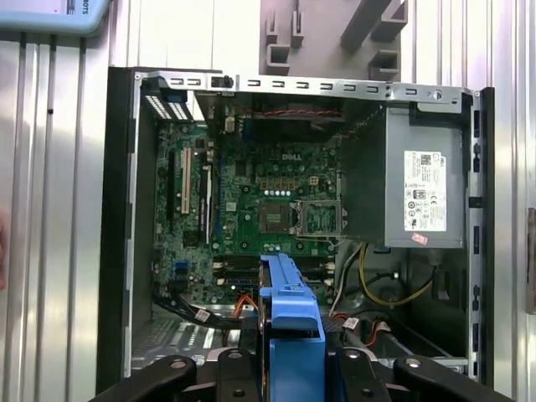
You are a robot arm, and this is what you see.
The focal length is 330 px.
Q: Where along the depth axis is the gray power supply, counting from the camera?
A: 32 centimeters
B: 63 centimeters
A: A
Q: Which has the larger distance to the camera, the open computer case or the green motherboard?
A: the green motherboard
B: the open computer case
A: A
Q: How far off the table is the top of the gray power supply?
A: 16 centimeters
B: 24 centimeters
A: A
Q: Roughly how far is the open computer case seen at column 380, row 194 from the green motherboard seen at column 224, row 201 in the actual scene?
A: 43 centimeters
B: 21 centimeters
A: B
